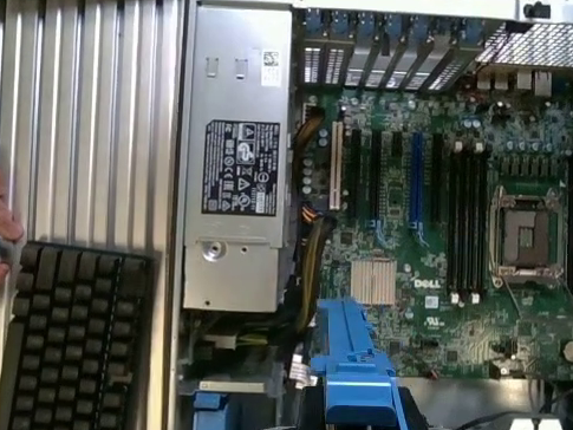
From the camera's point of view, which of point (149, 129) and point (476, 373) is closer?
point (476, 373)

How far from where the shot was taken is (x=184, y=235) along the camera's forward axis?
1.048 feet

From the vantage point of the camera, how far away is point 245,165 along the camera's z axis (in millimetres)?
321

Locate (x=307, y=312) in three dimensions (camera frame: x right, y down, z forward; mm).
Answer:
(18, 81, 384)

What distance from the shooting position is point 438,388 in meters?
0.463

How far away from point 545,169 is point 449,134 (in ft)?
0.344

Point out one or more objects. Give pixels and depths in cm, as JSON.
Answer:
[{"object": "disk", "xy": [356, 376], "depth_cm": 11.6}, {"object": "keyboard", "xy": [66, 371], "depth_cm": 45.2}, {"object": "motherboard", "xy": [462, 240], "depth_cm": 45.8}]

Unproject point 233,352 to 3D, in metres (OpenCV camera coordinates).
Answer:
(-0.043, 0.112, 0.380)

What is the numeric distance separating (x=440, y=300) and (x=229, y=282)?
242 millimetres

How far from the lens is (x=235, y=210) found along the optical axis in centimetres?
32.0

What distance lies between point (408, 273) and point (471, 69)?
210 millimetres

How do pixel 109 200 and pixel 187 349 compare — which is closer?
pixel 187 349

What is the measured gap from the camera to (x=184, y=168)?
0.319 m

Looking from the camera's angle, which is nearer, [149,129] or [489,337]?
[489,337]

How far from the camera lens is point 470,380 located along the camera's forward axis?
463mm

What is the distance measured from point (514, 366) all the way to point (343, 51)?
35.0 centimetres

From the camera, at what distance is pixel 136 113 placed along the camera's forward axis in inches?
19.64

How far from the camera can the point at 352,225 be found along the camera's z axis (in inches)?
18.27
